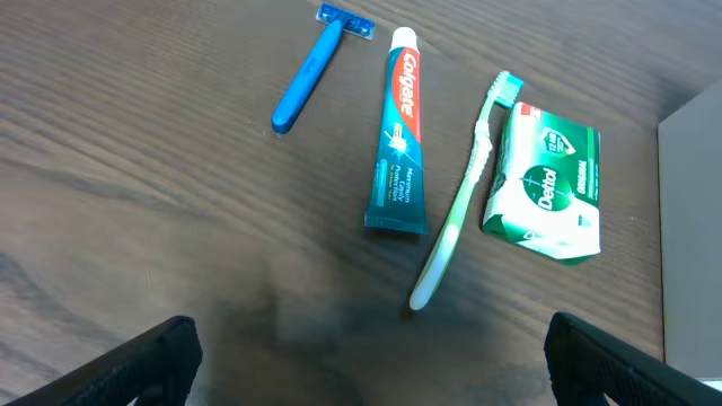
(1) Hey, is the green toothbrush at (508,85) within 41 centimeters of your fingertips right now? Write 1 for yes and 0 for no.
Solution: 1
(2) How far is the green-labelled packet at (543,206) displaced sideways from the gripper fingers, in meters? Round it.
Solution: 0.09 meters right.
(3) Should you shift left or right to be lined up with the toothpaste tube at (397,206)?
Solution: Right.
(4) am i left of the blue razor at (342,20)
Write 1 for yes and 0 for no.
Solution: 0
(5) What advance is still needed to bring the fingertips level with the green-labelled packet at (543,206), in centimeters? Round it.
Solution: 10 centimeters.
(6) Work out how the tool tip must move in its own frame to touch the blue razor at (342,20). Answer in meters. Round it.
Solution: 0.01 meters left, 0.07 meters up and 0.22 meters forward.
